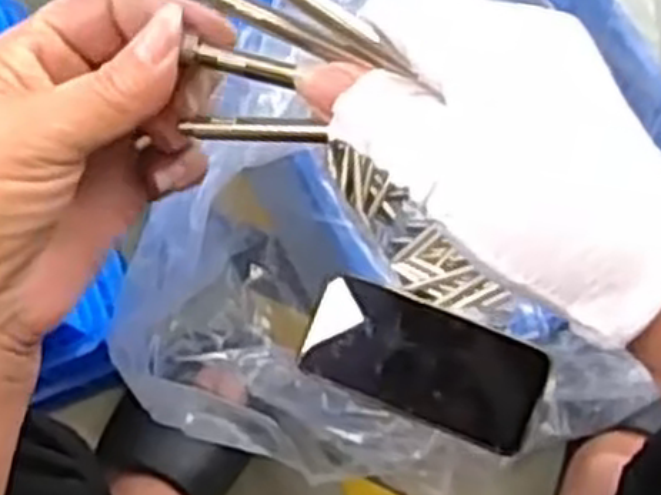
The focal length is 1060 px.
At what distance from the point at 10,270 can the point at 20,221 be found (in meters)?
0.016

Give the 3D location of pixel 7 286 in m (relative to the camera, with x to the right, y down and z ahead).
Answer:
(-0.097, 0.012, 0.312)

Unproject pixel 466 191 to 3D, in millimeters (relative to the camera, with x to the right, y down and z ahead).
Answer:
(36, -15, 282)

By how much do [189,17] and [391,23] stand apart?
0.061 meters

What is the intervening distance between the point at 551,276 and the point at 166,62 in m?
0.126

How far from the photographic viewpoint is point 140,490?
2.357 ft

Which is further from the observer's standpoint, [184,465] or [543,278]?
[184,465]

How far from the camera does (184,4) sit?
308 millimetres

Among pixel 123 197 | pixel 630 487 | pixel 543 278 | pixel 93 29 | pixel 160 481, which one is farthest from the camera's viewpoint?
pixel 160 481

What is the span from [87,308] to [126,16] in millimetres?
346

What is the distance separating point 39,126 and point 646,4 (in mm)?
547

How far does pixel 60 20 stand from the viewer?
1.072ft

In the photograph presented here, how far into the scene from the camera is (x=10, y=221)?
0.300 meters

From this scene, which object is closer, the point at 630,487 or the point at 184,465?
the point at 630,487

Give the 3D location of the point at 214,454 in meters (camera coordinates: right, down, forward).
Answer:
(-0.083, 0.148, 0.754)

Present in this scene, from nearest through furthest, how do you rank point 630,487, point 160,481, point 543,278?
point 543,278
point 630,487
point 160,481

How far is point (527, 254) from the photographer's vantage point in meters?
0.281

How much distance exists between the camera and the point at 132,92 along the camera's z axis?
308 mm

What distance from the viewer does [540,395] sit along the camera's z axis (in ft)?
2.405

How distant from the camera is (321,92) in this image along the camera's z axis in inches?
12.14

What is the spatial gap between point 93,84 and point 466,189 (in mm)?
113

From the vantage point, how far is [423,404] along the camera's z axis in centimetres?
71.7

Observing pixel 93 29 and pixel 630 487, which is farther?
pixel 630 487
